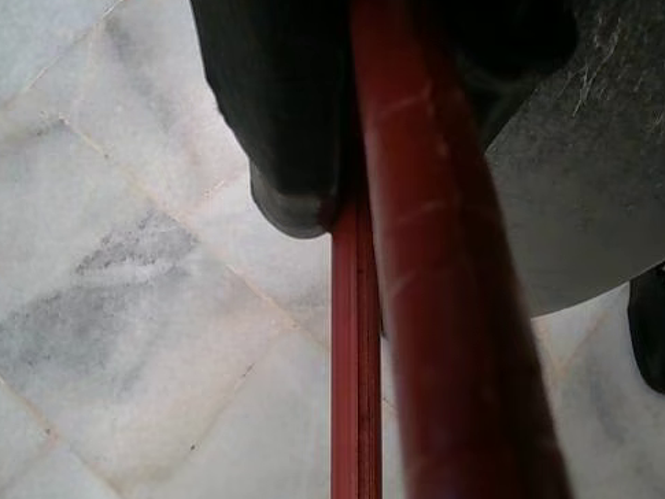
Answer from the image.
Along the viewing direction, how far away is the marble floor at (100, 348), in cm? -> 57.4 centimetres, roughly.
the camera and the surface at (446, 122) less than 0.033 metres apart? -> No
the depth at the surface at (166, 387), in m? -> I'd say 0.565 metres.
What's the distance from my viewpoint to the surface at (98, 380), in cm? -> It's about 56.7 centimetres away.
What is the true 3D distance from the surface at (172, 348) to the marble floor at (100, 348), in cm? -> 7.6 centimetres or so.
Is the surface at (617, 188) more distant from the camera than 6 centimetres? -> Yes
